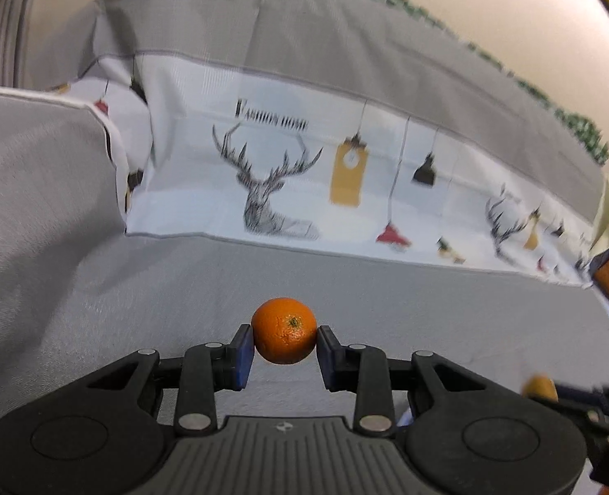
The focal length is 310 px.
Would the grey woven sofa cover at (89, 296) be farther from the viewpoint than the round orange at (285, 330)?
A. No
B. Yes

B

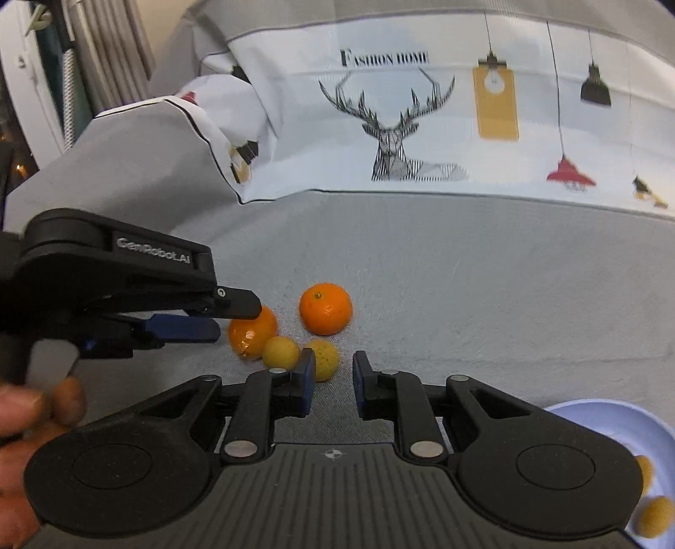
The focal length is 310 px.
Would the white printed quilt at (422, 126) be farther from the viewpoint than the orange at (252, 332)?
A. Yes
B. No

A

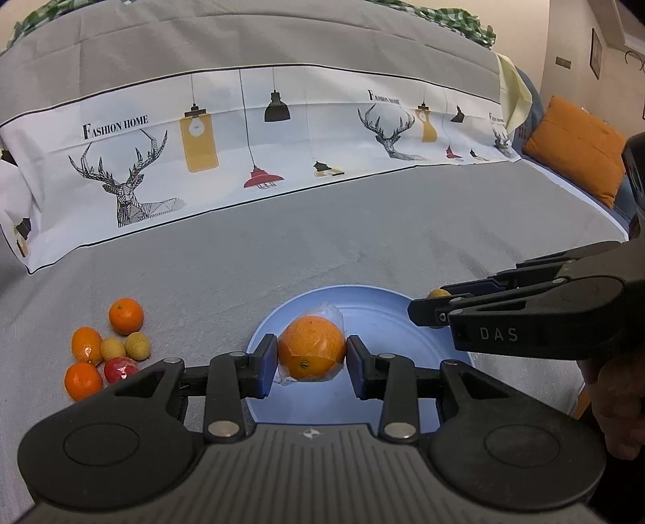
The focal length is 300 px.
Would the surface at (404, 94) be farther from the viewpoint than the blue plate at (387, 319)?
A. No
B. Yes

B

